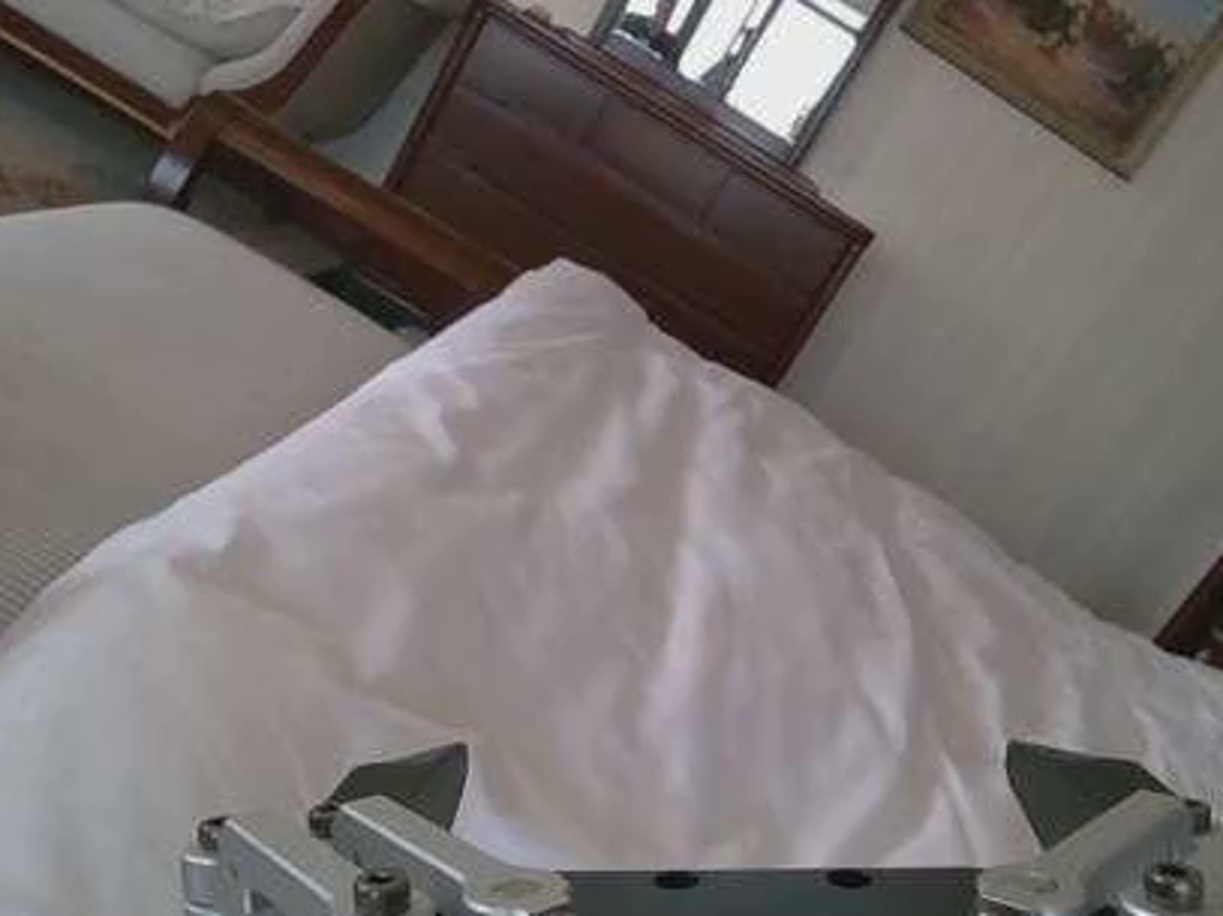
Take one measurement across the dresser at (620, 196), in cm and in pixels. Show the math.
Real size ≈ 112.5 cm
Edge pixels: (436, 83), (815, 316)
Size in the image = √((815 − 436)² + (316 − 83)²) = 445 px
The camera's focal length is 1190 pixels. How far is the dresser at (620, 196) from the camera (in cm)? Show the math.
Distance = focal length × real size / size in the image = 1190 × 112.5 / 445 = 300.8 cm
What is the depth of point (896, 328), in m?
3.568
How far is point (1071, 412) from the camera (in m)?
3.617
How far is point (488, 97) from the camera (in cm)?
296.7
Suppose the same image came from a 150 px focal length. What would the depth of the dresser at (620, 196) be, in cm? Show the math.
Distance = focal length × real size / size in the image = 150 × 112.5 / 445 = 37.9 cm
